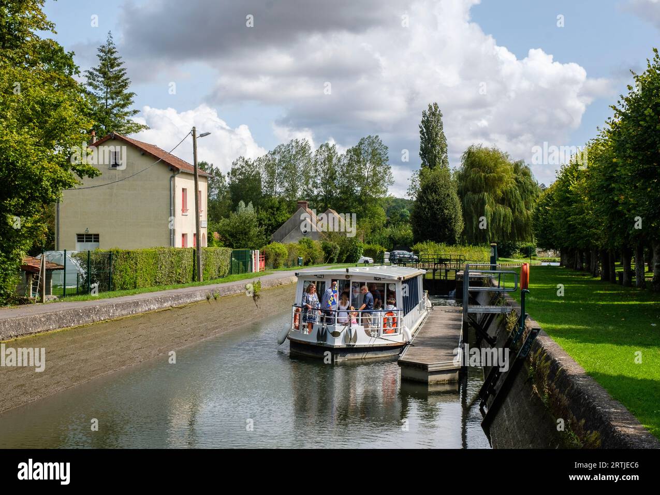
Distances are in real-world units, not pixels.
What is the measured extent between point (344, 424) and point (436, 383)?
3.70m

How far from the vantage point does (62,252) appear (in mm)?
31992

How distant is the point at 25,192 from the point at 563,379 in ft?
56.0

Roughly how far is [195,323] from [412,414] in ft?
42.2

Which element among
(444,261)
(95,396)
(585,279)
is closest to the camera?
(95,396)

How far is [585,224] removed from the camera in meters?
34.2

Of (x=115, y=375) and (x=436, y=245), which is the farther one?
(x=436, y=245)

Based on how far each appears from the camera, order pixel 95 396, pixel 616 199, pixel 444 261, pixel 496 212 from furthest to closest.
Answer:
pixel 496 212 → pixel 444 261 → pixel 616 199 → pixel 95 396

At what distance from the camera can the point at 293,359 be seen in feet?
64.8

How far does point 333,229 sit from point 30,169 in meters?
55.2

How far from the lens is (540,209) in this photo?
200 feet

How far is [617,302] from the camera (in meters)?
23.4

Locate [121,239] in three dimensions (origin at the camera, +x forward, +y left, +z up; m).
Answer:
(41.49, 13.84, 0.53)

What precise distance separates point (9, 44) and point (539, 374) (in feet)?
93.1

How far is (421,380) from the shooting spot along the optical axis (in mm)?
16022

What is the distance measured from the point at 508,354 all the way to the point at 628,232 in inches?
462

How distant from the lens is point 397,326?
64.9ft

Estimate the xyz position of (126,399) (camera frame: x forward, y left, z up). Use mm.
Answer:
(14564, 4761, -3559)

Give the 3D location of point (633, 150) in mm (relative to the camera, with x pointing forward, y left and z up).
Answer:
(20091, -9761, 3101)

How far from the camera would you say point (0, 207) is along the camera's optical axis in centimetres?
1953

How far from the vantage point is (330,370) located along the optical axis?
59.8 feet

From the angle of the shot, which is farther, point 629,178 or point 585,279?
point 585,279

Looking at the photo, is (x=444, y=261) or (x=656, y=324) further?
(x=444, y=261)
